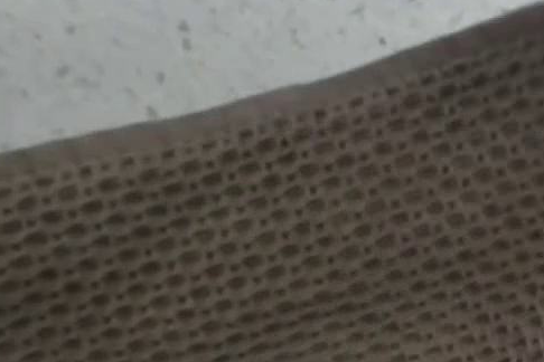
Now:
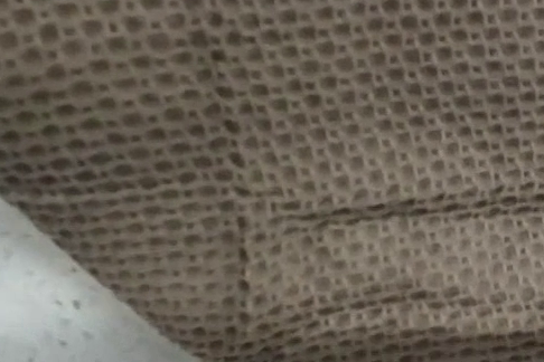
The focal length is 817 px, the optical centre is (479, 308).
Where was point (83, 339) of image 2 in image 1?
out of view
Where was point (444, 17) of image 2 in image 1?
[116, 274]
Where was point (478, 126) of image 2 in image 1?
out of view
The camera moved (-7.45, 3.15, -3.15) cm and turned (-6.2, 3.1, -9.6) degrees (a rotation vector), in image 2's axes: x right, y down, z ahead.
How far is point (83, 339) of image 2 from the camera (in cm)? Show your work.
Same point in image 1: out of view, so can't triangulate
Estimated depth ~ 23.1 cm
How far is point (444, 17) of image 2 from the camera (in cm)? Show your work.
Same point in image 1: (116, 274)
Lens distortion: small
Corrected for the turn = (116, 274) rotated by (6.2, -3.1, 9.6) degrees = (75, 116)
Shift in x = 75 - 444 = -369 px
Pixels from centre = 75 - 479 = -404 px
Depth = (focal length * move right - pixels from centre * move ahead) / shift = (817 * (-7.45) - (-404) * (-3.15)) / (-369) = (-6086.65 - 1272.6) / (-369) = -7359.25 / (-369) = 19.9 cm
